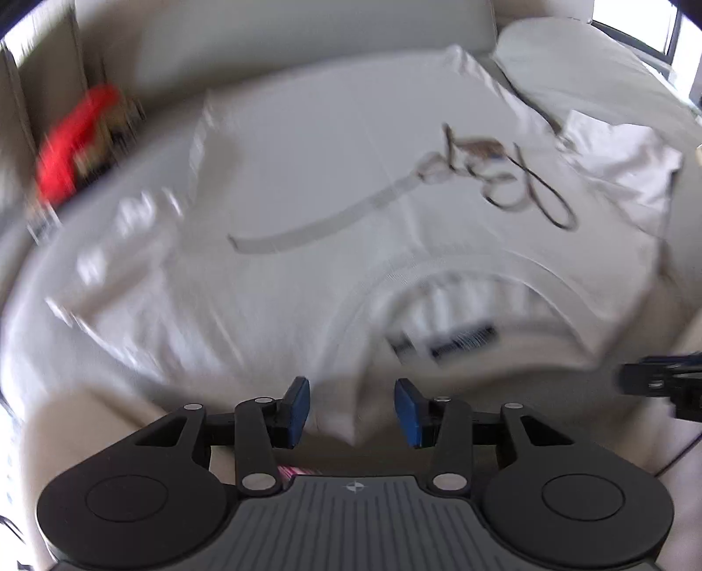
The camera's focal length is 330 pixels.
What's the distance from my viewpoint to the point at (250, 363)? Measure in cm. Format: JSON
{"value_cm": 17.9}
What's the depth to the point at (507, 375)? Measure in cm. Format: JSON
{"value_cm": 15.7}
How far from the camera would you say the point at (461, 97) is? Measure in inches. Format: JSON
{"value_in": 14.9}
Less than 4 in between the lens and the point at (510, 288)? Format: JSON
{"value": false}
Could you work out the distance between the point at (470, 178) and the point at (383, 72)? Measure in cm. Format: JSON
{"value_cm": 36.2}
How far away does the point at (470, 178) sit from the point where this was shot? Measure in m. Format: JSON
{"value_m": 0.255}
